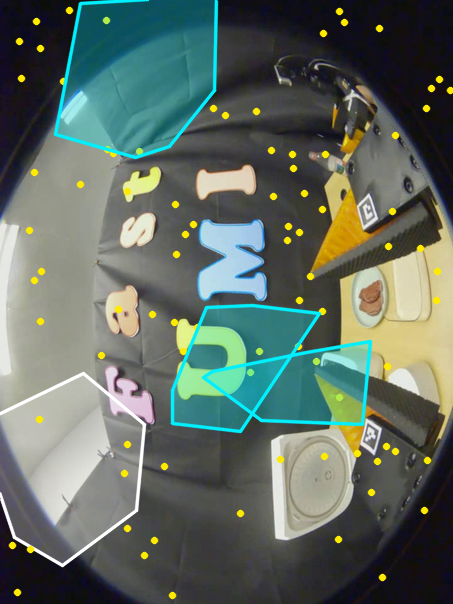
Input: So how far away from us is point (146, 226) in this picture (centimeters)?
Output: 85.1 centimetres, roughly.
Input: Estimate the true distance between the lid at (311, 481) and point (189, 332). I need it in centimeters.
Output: Straight line: 73.4 centimetres.
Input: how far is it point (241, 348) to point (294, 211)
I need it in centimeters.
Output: About 68.8 centimetres, straight-line.
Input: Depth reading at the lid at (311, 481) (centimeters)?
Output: About 26.8 centimetres from the camera.
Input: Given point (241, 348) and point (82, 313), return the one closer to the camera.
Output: Point (241, 348), it seems.
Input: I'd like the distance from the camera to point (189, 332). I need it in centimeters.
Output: It's roughly 83.0 centimetres from the lens.
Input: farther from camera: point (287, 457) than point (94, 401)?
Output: Nope
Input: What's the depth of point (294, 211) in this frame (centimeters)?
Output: Around 83.0 centimetres.
